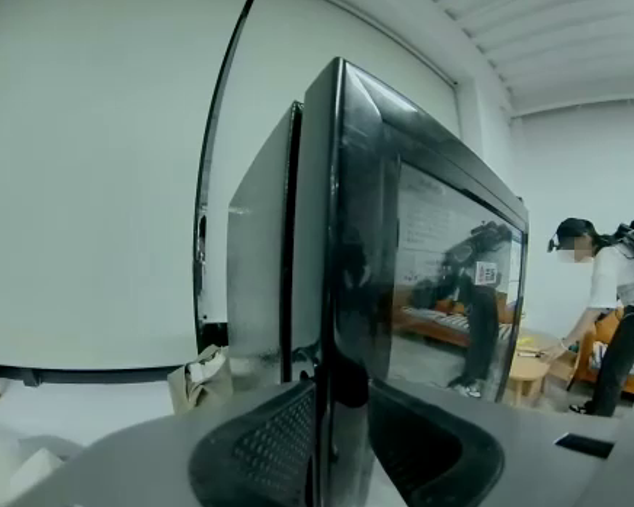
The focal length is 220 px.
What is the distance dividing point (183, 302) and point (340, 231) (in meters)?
0.868

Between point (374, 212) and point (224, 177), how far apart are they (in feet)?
2.930

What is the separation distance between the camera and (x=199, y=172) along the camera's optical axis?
2.560 ft

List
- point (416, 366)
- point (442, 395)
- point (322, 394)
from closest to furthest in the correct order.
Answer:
point (442, 395) → point (322, 394) → point (416, 366)

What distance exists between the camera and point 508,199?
0.570 feet

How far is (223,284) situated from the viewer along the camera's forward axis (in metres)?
0.863

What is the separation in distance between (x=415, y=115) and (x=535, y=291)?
2.821 meters

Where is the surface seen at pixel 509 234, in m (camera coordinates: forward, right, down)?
(0.181, 0.200, -0.024)

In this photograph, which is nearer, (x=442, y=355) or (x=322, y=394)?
(x=322, y=394)

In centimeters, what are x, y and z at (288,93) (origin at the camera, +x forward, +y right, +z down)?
(93.6, -14.5, -75.9)

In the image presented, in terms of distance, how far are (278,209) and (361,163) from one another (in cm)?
5.4

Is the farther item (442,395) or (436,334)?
(436,334)

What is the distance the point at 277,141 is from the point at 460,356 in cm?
20.2

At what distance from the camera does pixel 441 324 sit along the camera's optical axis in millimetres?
123

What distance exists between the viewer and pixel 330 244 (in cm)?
9.3

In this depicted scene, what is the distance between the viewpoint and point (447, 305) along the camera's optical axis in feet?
0.413

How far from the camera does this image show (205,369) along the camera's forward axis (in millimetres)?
662

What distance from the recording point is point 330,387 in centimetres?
8.9

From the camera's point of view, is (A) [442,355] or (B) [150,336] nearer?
(A) [442,355]

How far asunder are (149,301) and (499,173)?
256.0 centimetres

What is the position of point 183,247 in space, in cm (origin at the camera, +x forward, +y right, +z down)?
(76.3, -49.4, -2.8)

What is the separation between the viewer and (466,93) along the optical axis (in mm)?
1497

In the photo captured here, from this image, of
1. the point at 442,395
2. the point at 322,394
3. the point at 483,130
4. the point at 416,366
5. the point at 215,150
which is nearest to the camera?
the point at 442,395
